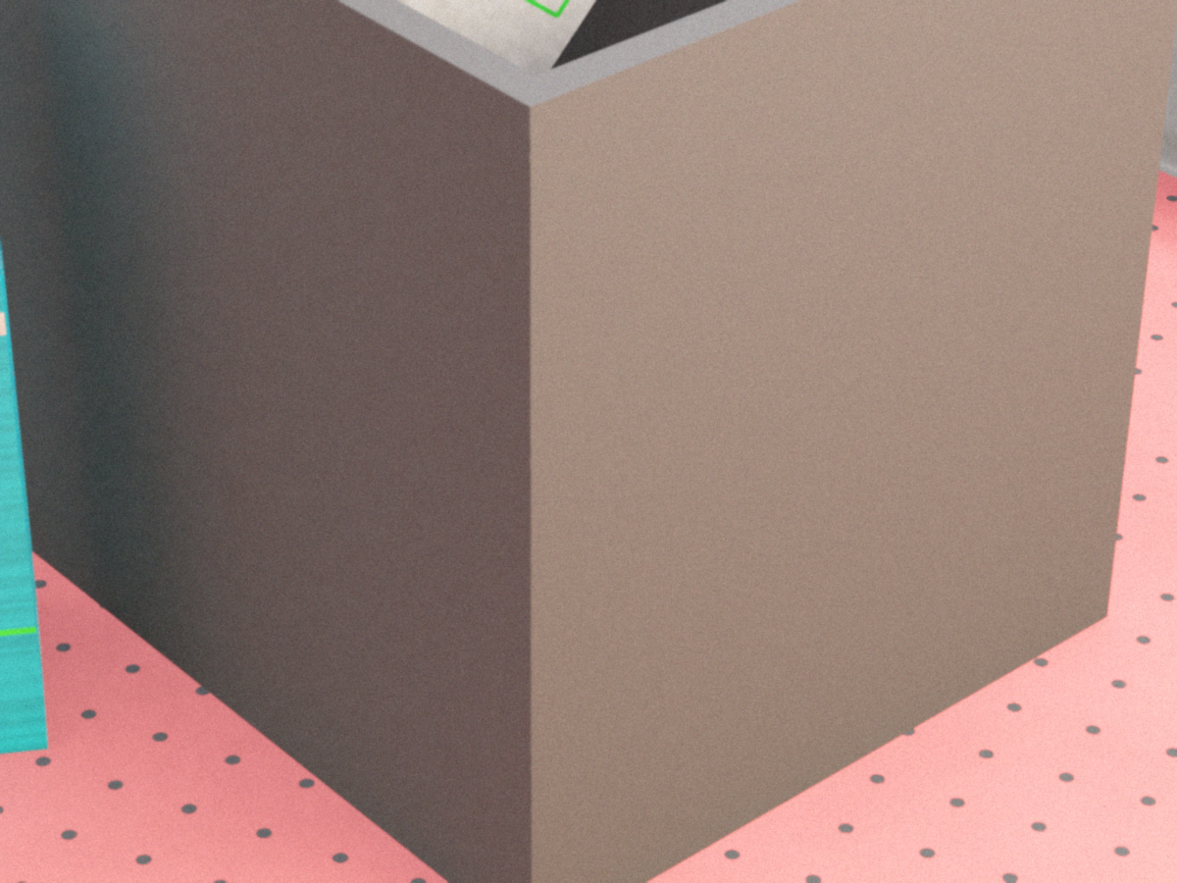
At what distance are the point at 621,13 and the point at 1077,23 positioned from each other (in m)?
0.20

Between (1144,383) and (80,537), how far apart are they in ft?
1.04

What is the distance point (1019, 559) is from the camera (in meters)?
0.85

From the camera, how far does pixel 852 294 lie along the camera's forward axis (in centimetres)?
75.8

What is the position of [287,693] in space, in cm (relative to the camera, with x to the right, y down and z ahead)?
(-7.4, 6.2, 83.0)

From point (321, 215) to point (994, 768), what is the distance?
0.23 metres

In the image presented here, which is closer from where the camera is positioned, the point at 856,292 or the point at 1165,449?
the point at 856,292

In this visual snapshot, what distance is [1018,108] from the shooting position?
770 millimetres

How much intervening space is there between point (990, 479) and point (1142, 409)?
0.538 ft

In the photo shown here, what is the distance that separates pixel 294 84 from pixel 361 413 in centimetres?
7.7

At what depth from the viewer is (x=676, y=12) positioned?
3.033ft

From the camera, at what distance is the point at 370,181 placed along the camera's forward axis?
0.72 metres

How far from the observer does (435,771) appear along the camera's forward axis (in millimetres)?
787

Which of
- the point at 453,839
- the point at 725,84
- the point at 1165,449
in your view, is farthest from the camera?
the point at 1165,449

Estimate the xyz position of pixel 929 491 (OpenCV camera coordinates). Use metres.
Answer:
(0.082, 0.012, 0.812)

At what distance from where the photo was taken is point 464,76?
675 millimetres

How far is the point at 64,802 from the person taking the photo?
82.6cm

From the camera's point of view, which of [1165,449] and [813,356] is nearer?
[813,356]

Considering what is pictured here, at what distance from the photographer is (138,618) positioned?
879mm

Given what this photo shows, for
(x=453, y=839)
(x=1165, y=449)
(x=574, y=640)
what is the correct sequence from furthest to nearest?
1. (x=1165, y=449)
2. (x=453, y=839)
3. (x=574, y=640)

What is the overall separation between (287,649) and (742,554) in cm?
12.2

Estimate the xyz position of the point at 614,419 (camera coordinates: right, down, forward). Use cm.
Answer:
(0.6, -0.5, 72.0)
